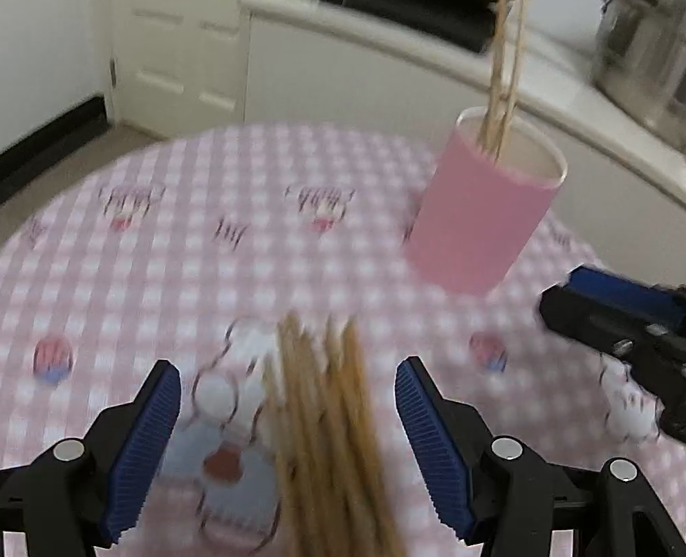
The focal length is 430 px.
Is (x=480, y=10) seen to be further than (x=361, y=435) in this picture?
Yes

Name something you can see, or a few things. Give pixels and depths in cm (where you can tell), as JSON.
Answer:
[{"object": "pink cup", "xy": [480, 207], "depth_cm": 24.5}, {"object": "steel steamer pot", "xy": [680, 61]}, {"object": "white counter", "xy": [422, 39], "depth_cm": 48.1}, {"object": "round table", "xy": [119, 260], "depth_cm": 26.0}]

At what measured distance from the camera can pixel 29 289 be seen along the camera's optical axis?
0.227 m

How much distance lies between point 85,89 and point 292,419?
1.716 metres

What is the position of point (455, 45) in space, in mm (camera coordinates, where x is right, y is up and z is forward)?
(157, 303, 493)

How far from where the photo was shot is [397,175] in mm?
378

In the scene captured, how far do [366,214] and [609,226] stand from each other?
37.2 cm

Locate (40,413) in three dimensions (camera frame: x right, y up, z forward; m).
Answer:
(-0.161, -0.077, 0.182)

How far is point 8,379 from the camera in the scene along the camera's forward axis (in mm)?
187

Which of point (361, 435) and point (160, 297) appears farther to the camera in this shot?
point (160, 297)

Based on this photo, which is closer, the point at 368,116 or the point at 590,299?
the point at 590,299

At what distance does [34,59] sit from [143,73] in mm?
425

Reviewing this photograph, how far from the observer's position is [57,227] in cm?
26.4

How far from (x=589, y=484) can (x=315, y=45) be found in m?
0.563

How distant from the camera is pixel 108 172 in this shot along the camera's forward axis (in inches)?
12.28

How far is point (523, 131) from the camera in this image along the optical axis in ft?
0.881

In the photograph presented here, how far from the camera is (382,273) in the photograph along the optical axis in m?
0.300

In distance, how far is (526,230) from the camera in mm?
254
